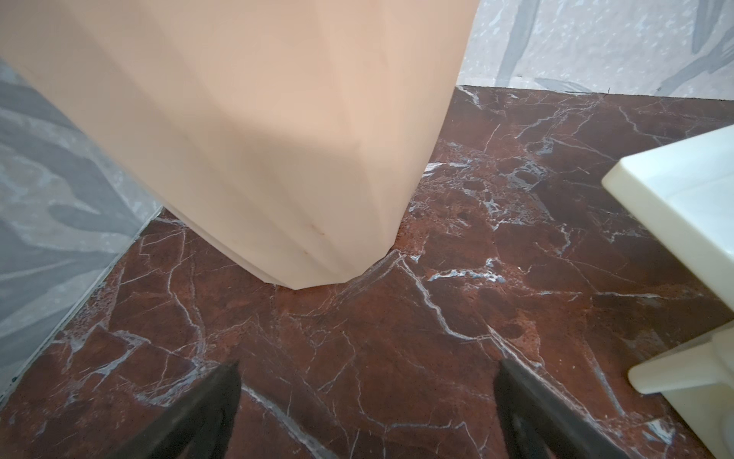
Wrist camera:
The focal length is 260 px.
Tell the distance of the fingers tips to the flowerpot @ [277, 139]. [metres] 0.082
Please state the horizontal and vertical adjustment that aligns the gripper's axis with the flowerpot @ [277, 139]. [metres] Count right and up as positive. [-0.026, 0.076]
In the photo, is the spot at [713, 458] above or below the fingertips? below
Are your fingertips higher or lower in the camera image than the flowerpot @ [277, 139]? lower
